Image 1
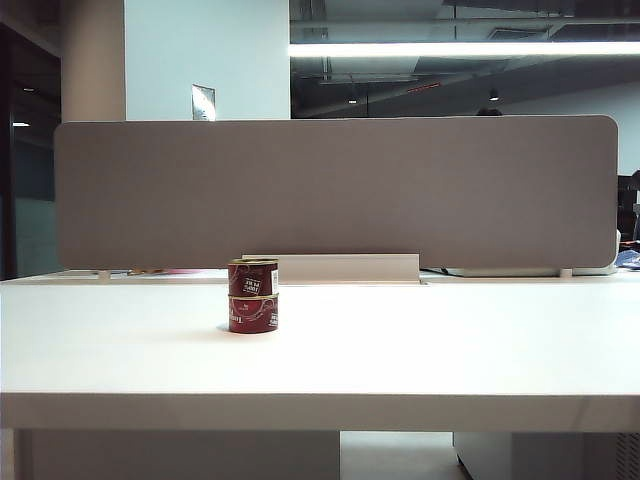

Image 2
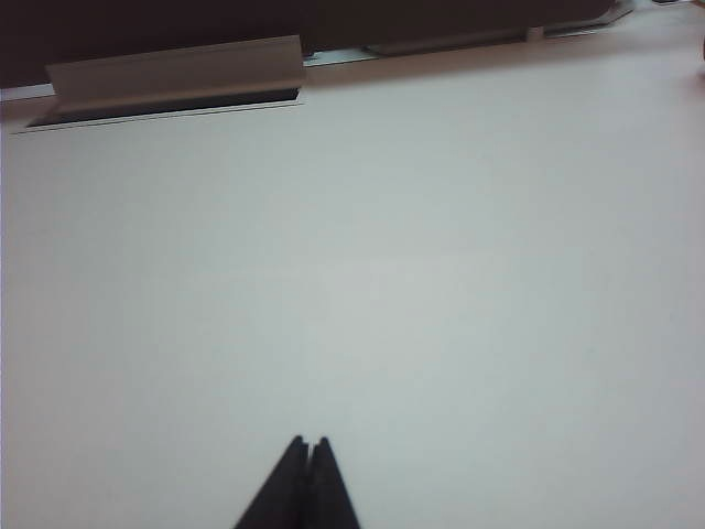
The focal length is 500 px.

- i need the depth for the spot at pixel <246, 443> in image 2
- 240 mm
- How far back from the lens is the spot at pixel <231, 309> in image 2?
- 321 mm
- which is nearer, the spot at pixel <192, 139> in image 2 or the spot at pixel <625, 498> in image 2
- The spot at pixel <625, 498> in image 2
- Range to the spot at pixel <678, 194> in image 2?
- 362 mm
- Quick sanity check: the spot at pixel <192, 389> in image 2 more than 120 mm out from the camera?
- Yes
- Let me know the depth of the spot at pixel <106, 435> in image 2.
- 254 mm
